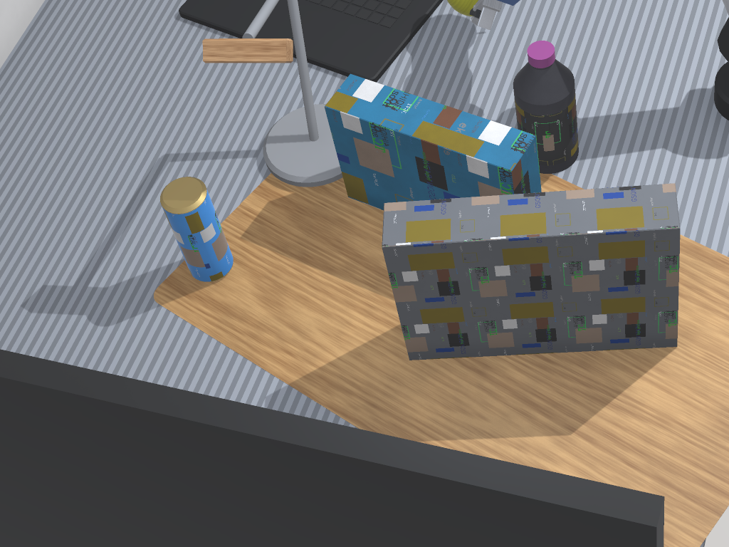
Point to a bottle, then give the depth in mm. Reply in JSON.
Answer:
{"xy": [547, 107], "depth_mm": 1575}

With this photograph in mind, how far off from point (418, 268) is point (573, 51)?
0.51 meters

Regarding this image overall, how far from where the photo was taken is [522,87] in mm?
1578

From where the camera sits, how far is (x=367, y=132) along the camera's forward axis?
155.9 centimetres

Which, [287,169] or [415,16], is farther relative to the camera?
[415,16]

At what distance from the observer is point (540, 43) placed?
1557 millimetres

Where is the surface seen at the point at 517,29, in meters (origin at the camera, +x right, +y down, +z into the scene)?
(0.197, -0.313, 1.817)

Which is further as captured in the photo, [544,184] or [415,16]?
[415,16]

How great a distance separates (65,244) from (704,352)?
76.7cm

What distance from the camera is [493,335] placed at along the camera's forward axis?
4.886 feet

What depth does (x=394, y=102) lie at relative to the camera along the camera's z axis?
1552 millimetres

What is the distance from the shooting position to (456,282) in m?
1.42

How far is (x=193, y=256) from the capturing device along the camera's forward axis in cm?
160.4

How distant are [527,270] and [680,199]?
11.88 inches

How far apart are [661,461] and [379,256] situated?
410 mm

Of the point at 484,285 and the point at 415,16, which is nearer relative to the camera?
the point at 484,285

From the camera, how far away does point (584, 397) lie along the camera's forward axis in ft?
4.83

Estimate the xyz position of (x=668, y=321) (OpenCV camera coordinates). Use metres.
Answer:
(0.312, 0.049, 1.455)
